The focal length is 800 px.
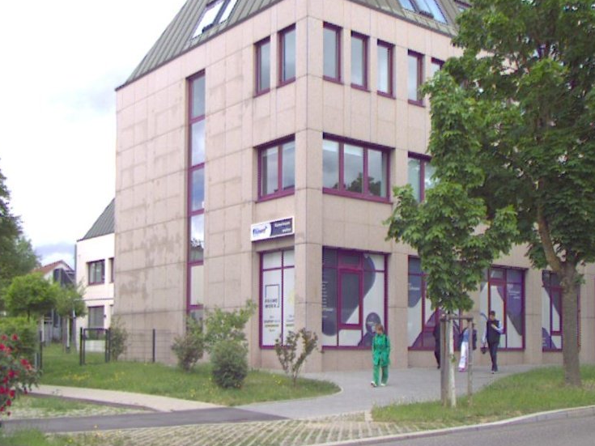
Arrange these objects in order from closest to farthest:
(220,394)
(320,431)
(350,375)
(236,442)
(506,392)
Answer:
(236,442) → (320,431) → (506,392) → (220,394) → (350,375)

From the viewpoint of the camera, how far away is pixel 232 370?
61.5ft

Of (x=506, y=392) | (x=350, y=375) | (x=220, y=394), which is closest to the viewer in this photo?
(x=506, y=392)

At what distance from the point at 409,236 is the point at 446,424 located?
4.16 m

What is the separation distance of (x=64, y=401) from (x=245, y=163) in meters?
11.7

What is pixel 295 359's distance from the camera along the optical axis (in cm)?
1980

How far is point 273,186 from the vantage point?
29.3 meters

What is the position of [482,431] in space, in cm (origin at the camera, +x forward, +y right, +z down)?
(1168, 266, 291)

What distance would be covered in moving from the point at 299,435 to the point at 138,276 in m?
21.6

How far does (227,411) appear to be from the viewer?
14.8 meters

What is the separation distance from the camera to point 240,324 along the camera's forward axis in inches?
827

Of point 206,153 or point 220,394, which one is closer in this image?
point 220,394

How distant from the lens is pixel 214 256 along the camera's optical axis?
27.2m

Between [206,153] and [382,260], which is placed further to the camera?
[206,153]

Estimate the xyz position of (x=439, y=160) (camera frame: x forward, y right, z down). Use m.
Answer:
(15.51, 2.60, -1.08)

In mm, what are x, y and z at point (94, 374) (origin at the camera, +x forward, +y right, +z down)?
(22875, -5974, 4257)

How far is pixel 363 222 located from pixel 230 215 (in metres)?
4.49

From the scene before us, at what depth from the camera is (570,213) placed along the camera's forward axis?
18374 mm

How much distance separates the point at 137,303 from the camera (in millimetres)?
31134

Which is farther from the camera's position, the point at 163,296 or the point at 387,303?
the point at 163,296

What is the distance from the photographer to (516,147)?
2244 cm

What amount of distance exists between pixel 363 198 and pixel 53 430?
16.0 m

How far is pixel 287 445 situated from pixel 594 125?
12730mm
